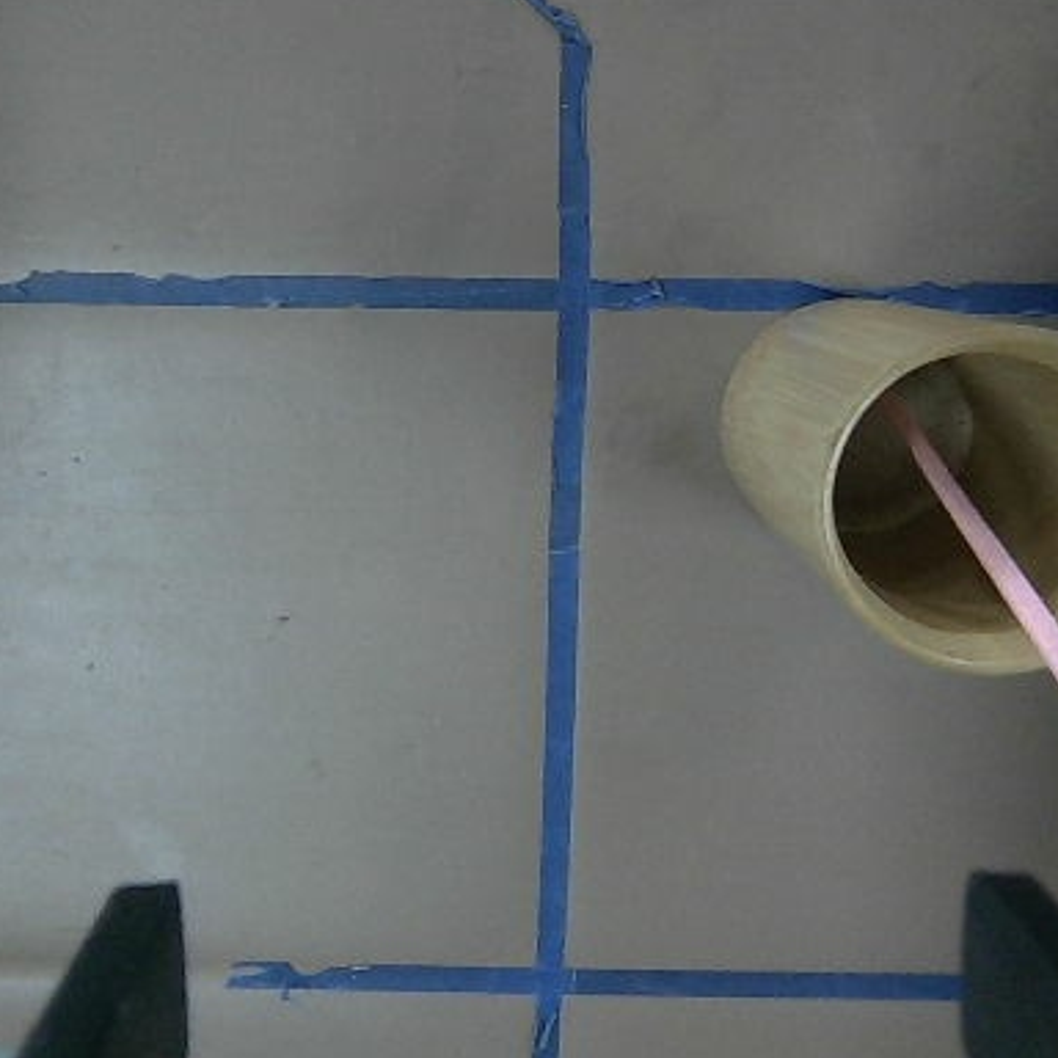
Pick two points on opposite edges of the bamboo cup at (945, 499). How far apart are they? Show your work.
Physical span ≈ 8.0 cm
Edges: (919, 657), (975, 320)
Span in the image = sqrt((975 - 919)^2 + (657 - 320)^2) = 342 px
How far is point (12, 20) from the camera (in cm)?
39.8
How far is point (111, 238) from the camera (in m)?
0.41
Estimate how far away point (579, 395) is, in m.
0.41
